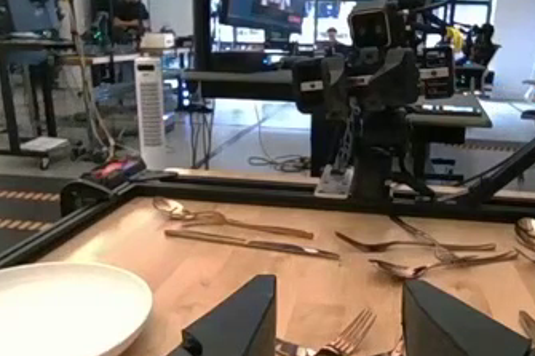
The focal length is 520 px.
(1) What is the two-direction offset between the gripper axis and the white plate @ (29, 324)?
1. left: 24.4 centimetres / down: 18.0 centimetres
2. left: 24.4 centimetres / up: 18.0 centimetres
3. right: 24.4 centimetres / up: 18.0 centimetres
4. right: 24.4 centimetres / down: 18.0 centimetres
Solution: 1
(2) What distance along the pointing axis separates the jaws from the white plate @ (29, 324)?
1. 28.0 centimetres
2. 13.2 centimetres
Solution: 1
